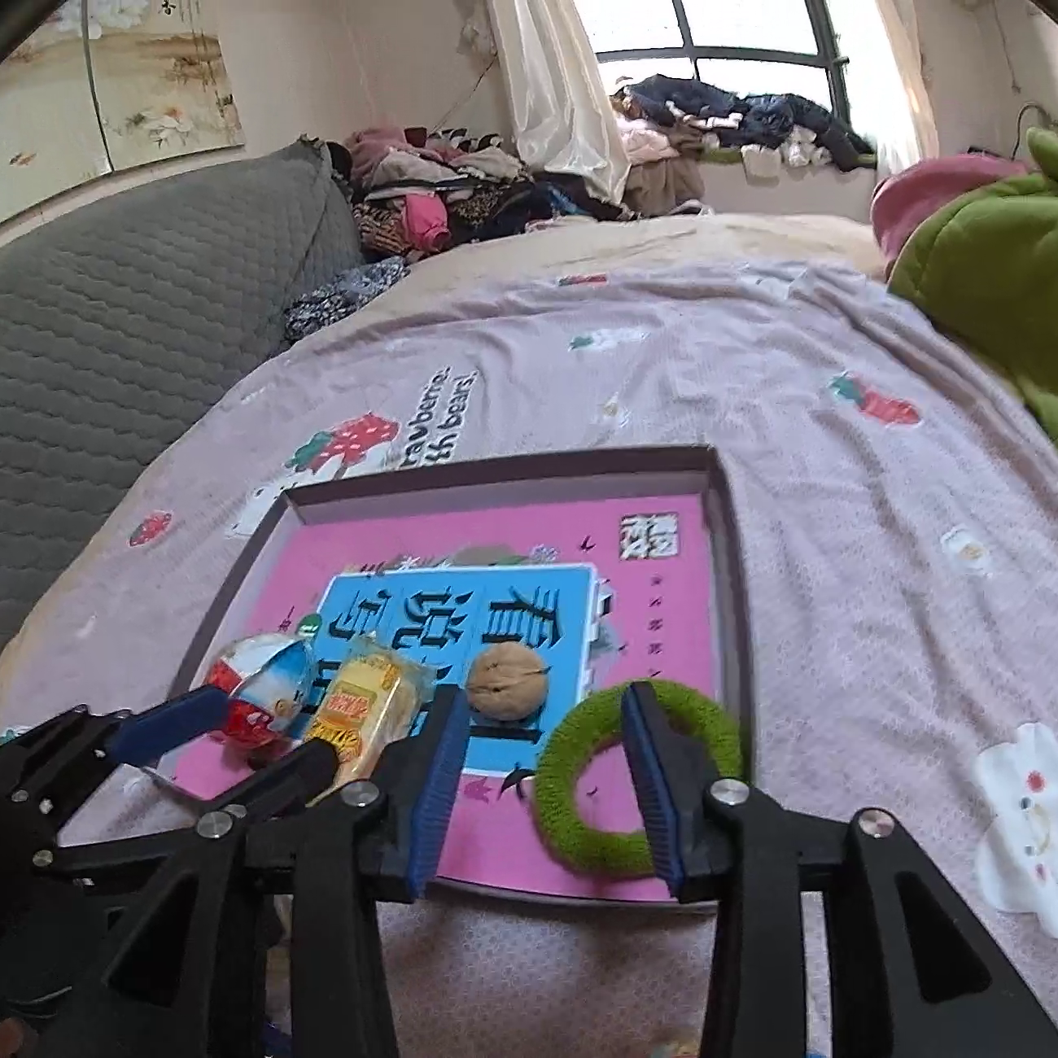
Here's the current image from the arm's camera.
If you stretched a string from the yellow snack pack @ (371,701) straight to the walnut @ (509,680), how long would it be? 6.0 cm
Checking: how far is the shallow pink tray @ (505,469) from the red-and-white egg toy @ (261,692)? 18.3 cm
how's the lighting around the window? it's very bright there, with the panes washed out to white.
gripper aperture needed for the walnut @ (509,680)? 3.3 cm
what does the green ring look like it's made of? it looks like a soft, fuzzy fabric, maybe terry cloth.
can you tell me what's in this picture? a black gripper with blue-lined jaws is over a shallow box on a bed, with a walnut, a green ring, a yellow wrapped snack and a shiny red, white and blue item in the box, and piles of clothes in the background.
